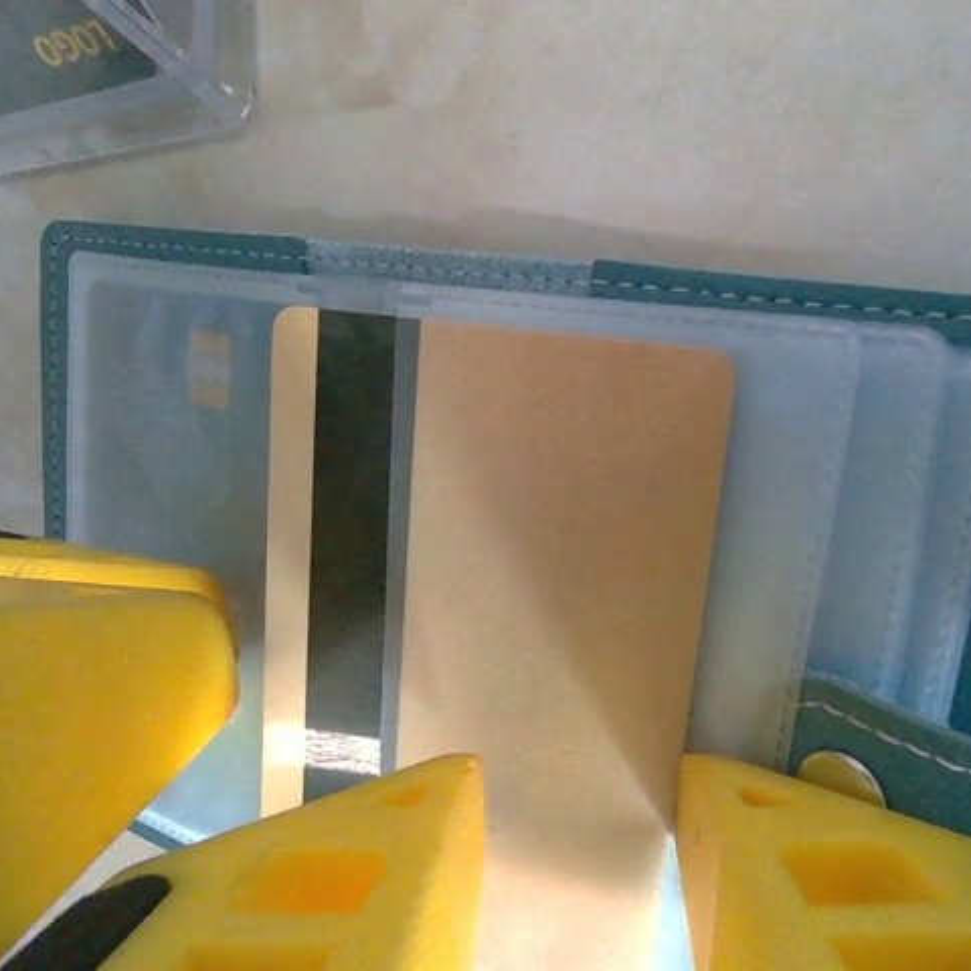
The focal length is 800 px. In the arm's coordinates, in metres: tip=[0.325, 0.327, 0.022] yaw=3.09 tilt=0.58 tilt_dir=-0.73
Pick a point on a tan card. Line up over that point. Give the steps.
Tan card: pixel (569, 454)
Spot straight below the gripper: (591, 790)
Gap right in the image ~ -0.001 m
Gap up in the image ~ 0.040 m
Image right, in the arm's axes = (cos(yaw), sin(yaw)) = (cos(3.09), sin(3.09)) = (-0.999, 0.052)
Image up, in the arm's axes = (-sin(yaw), cos(yaw)) = (-0.052, -0.999)
Move = gap right * image right + gap up * image up = -0.001 * (-0.999, 0.052) + 0.040 * (-0.052, -0.999) = (-0.001, -0.040) m
Goal = tip + move = (0.325, 0.327) + (-0.001, -0.040) = (0.324, 0.287) m
Distance to move = sqrt((-0.001)**2 + (-0.040)**2) = 0.040 m
Lined up before moving (within 0.02 m)? 0.040 >= 0.02, so no
